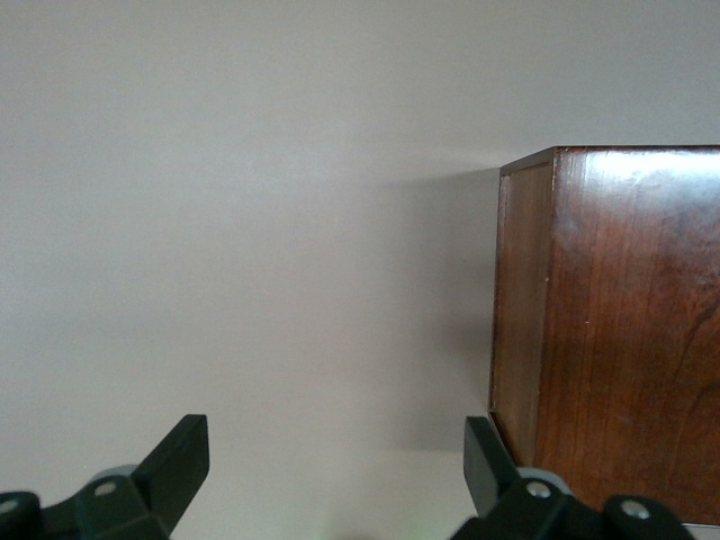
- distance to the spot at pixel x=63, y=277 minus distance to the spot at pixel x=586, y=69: 11 cm.
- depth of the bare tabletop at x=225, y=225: 62 cm.
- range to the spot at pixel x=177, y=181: 61 cm.
